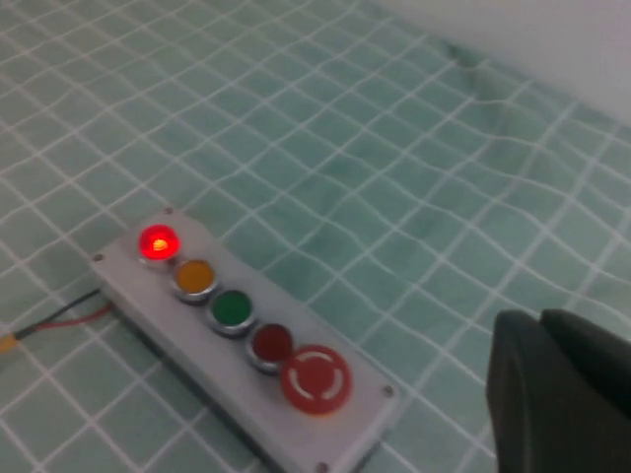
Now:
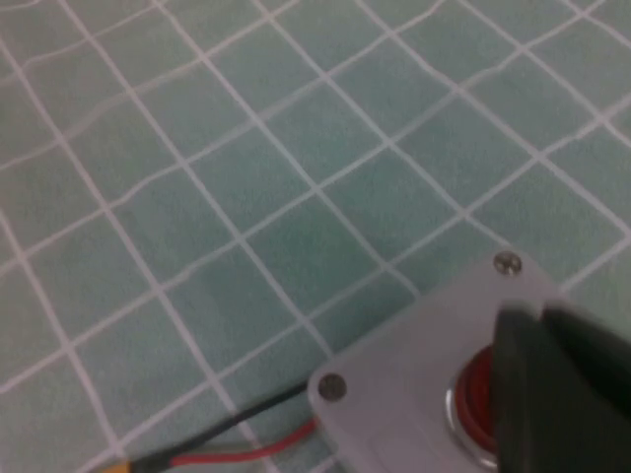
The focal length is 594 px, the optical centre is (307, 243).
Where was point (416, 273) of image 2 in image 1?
hidden
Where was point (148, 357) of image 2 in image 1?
[16, 289]
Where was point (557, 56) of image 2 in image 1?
[232, 133]
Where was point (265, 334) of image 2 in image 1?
[81, 271]
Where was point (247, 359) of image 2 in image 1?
[72, 283]
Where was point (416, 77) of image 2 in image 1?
[160, 146]
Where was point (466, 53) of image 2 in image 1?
[186, 133]
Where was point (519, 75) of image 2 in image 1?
[212, 143]
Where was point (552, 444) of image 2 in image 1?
on the gripper
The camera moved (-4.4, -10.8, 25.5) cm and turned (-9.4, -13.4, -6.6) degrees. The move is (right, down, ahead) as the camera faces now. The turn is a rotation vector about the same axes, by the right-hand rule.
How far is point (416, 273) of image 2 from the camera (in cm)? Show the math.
In image 1: hidden, so can't triangulate
Depth ≈ 24.3 cm
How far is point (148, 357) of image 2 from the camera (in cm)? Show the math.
In image 1: (16, 289)
Lens distortion: small
Without the rotation = (16, 289) rotated by (9.4, 13.4, 6.6) degrees = (175, 168)
Parallax in y = 168 - 357 = -189 px
Pixels from centre = 168 - 243 = -75 px
Depth = (focal length * move down - pixels from centre * move ahead) / parallax = (594 * (-10.8) - (-75) * 25.5) / (-189) = (-6415.2 - (-1912.5)) / (-189) = -4502.7 / (-189) = 23.8 cm
